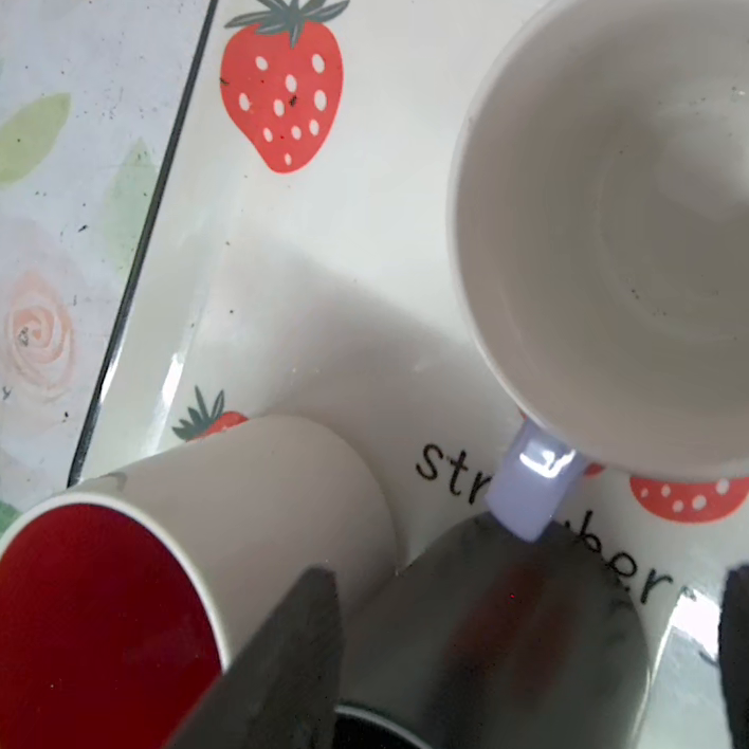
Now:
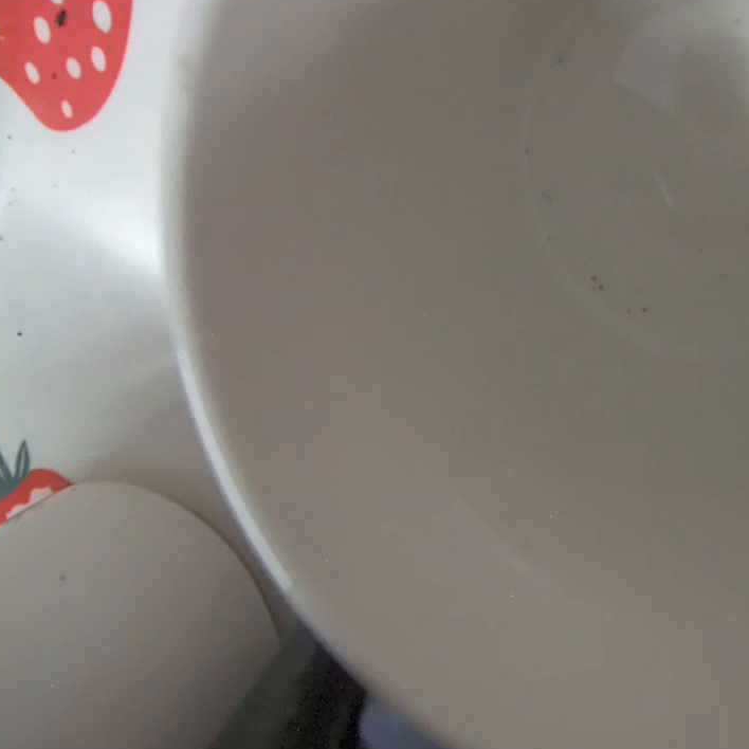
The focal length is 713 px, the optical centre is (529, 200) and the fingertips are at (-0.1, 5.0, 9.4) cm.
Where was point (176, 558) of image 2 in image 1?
[333, 465]
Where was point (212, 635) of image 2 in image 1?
[354, 520]
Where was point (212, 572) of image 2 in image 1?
[354, 481]
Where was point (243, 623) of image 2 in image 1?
[371, 522]
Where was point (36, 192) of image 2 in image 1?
[258, 213]
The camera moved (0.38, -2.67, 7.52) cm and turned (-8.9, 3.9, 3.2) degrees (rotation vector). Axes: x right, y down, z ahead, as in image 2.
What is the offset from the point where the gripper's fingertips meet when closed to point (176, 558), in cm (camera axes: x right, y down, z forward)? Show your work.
Match in image 1: (333, 465)
Lens distortion: small
With the camera's turn undone = (333, 465) rotated by (8.9, -3.9, -3.2) degrees = (302, 360)
Disparity in y = 360 - 558 = -198 px
Pixels from centre = 360 - 200 = 160 px
Depth = (focal length * move down - pixels from centre * move ahead) / disparity = (713 * (-2.67) - 160 * 7.52) / (-198) = (-1903.71 - 1203.2) / (-198) = -3106.91 / (-198) = 15.7 cm
Right of the camera ~ -7.8 cm
Down from the camera ~ 7.3 cm
From the fingertips = (right, down, depth) - fingertips = (-7.8, 7.3, 15.7) - (-0.1, 5.0, 9.4) = (-7.7, 2.3, 6.3) cm
Between the fingers? no
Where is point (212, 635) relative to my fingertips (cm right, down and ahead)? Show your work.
Match in image 1: (354, 520)
Lens distortion: small
With the camera's turn undone = (354, 520) rotated by (8.9, -3.9, -3.2) degrees = (328, 409)
Disparity in y = 409 - 635 = -226 px
Pixels from centre = 409 - 200 = 209 px
Depth = (focal length * move down - pixels from centre * move ahead) / disparity = (713 * (-2.67) - 209 * 7.52) / (-226) = (-1903.71 - 1571.68) / (-226) = -3475.39 / (-226) = 15.4 cm
Right of the camera ~ -6.8 cm
Down from the camera ~ 8.7 cm
From the fingertips = (right, down, depth) - fingertips = (-6.8, 8.7, 15.4) - (-0.1, 5.0, 9.4) = (-6.7, 3.7, 6.0) cm
Between the fingers? no
